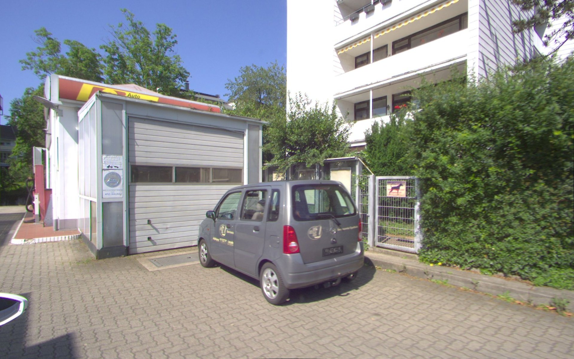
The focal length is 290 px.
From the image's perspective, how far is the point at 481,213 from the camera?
4555 mm

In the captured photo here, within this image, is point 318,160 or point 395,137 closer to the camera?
point 318,160

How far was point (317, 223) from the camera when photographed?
154 inches

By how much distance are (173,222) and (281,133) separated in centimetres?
341

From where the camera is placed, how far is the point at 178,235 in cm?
732

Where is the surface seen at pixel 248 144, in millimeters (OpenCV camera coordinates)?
(-1135, -1109, 8488)

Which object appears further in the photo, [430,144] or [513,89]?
[430,144]

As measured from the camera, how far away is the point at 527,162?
4072 millimetres

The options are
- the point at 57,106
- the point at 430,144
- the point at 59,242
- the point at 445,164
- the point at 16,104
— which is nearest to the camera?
the point at 445,164

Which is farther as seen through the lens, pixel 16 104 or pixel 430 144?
pixel 16 104

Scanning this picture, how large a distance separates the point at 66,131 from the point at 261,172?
5.91 meters

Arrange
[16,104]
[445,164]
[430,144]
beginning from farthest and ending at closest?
[16,104] → [430,144] → [445,164]

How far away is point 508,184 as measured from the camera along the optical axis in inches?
167

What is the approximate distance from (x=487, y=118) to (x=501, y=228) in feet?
5.30

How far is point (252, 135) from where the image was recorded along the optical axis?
338 inches

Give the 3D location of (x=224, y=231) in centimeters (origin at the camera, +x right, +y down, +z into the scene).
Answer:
(-106, 75, 496)

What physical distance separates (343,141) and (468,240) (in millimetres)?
3613

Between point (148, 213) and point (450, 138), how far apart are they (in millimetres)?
6369

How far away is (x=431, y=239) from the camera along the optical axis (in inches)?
206

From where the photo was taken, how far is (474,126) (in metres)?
4.26

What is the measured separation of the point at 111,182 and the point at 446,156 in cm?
656

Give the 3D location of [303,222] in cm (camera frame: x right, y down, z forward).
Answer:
(21, 47, 378)

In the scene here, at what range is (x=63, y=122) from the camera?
28.5 feet
